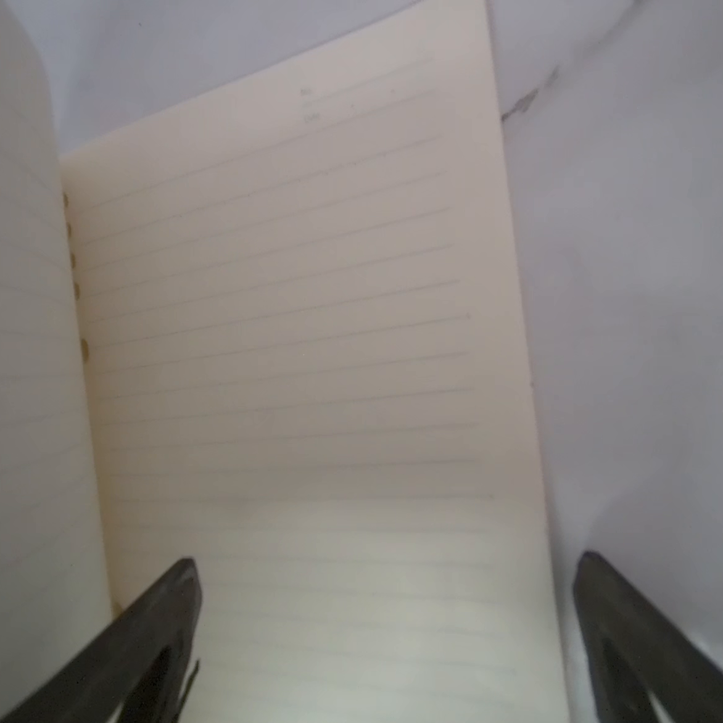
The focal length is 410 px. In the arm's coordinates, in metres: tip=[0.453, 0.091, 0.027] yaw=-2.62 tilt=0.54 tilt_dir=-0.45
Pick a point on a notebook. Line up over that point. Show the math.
Notebook: at (155, 348)
Spot straight below the gripper: (402, 570)
Error right in the image ~ -0.076 m
Error up in the image ~ 0.053 m
Image right, in the arm's axes = (cos(yaw), sin(yaw)) = (cos(-2.62), sin(-2.62)) = (-0.867, -0.498)
Image up, in the arm's axes = (-sin(yaw), cos(yaw)) = (0.498, -0.867)
Move = error right * image right + error up * image up = -0.076 * (-0.867, -0.498) + 0.053 * (0.498, -0.867) = (0.092, -0.008) m
Goal = tip + move = (0.453, 0.091) + (0.092, -0.008) = (0.545, 0.083) m
Distance to move = sqrt(0.092**2 + (-0.008)**2) = 0.092 m
Lined up before moving (within 0.02 m)? 0.092 >= 0.02, so no
